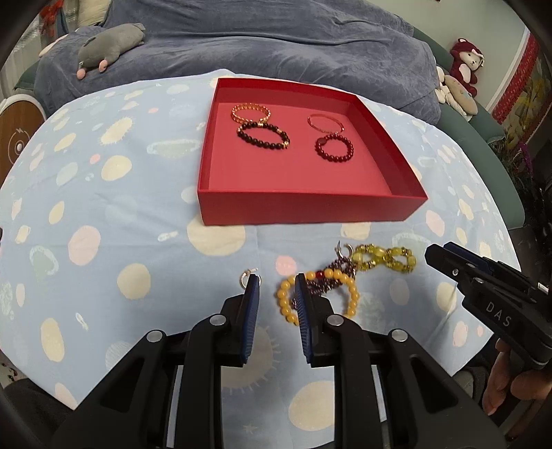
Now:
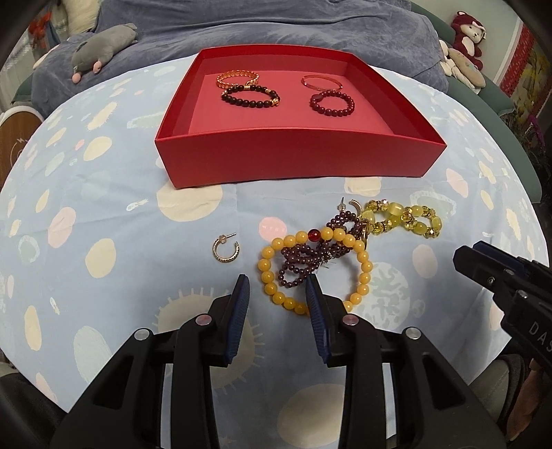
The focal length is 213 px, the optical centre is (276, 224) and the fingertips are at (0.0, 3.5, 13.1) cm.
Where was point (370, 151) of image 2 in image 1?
[364, 207]
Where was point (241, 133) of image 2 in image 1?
[265, 193]
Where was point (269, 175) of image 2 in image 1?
[283, 220]
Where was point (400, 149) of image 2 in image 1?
[388, 204]
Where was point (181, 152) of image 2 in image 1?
[216, 201]
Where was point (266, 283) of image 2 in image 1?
[282, 307]
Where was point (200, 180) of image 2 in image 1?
[228, 221]
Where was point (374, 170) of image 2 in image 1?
[365, 217]
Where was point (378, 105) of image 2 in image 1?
[373, 150]
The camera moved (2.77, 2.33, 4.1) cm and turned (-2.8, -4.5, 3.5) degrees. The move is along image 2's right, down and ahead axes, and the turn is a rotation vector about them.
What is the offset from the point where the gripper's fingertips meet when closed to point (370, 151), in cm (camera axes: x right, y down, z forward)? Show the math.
Match in image 1: (364, 207)
Lens distortion: too large to triangulate
Estimated depth ≈ 14.5 cm
Right of the camera ≈ 7.2 cm
Down from the camera ≈ -5.6 cm
Offset = (right, down, depth) − fingertips = (7.2, -5.6, 14.5) − (0.0, 3.5, 13.1) = (7.2, -9.1, 1.4) cm
Would closing now pinch that exact spot? no
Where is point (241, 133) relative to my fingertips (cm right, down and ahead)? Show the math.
Match in image 1: (265, 193)
Lens distortion: too large to triangulate
Estimated depth ≈ 11.8 cm
Right of the camera ≈ -2.1 cm
Down from the camera ≈ -5.4 cm
Offset = (right, down, depth) − fingertips = (-2.1, -5.4, 11.8) − (0.0, 3.5, 13.1) = (-2.1, -8.9, -1.3) cm
Would closing now pinch that exact spot? no
